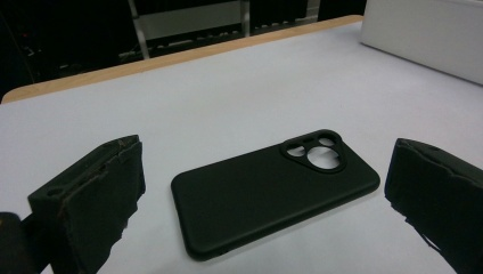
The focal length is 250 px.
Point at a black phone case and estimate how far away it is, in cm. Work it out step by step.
Pixel: (251, 194)
Edge pixels: (180, 221), (359, 156)
Size in the image = sqrt((359 - 180)**2 + (221 - 156)**2) = 190 px
Physical size ~ 16.1 cm
Depth = focal length * physical size / size in the image = 250 * 16.1 / 190 = 21.2 cm
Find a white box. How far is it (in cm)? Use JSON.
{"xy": [428, 31], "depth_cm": 35.2}
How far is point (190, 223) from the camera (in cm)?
17.6
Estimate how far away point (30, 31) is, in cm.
149.8
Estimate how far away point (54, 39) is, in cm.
158.5
